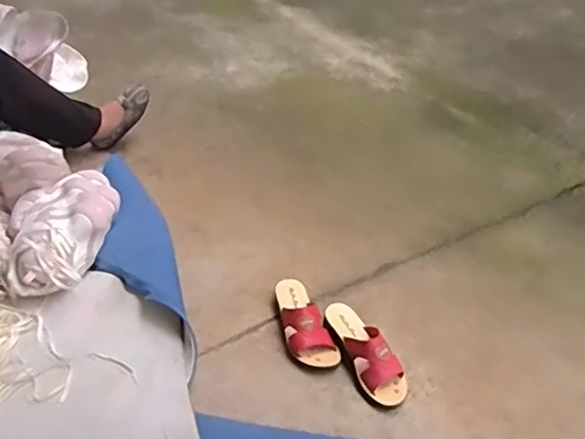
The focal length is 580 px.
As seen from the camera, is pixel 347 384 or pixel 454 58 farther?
pixel 454 58

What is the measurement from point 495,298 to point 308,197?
512mm

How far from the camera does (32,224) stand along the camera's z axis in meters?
1.18

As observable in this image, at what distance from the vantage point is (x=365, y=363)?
108.7cm

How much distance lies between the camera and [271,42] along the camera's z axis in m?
2.33

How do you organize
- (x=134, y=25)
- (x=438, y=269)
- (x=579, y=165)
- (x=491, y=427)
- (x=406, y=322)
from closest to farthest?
(x=491, y=427)
(x=406, y=322)
(x=438, y=269)
(x=579, y=165)
(x=134, y=25)

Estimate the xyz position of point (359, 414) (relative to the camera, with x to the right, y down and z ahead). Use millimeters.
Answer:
(120, 350, 1048)

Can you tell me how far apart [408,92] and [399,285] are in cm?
99.0

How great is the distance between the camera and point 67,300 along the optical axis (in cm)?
116.6

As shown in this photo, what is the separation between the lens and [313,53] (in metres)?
2.28

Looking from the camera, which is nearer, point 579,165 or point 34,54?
point 34,54

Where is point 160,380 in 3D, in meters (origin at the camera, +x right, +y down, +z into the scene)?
(-0.237, 0.288, 1.037)

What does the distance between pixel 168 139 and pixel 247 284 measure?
64.4 centimetres

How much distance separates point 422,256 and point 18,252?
0.89 meters

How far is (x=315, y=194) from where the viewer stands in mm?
1516

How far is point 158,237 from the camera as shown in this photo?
129.4 cm

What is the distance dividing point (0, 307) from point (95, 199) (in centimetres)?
28.0

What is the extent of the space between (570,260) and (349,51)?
1.27m

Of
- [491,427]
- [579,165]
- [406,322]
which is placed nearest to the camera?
[491,427]

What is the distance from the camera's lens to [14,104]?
1333 millimetres

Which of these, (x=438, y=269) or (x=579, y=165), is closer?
(x=438, y=269)

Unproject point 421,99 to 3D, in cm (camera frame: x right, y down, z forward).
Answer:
(44.7, -41.4, 203.8)

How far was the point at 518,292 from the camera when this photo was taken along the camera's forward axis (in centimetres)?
132.1
